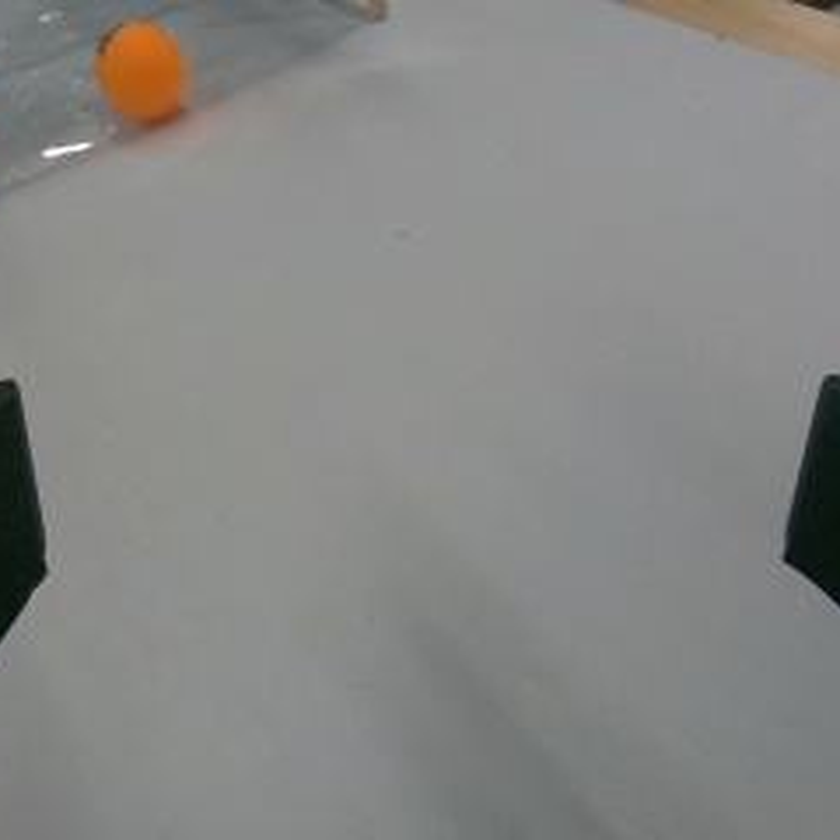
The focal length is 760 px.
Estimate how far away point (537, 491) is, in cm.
20.7
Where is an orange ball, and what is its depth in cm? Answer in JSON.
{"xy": [141, 61], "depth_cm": 33.3}
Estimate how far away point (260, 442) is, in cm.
22.7
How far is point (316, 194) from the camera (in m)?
0.308
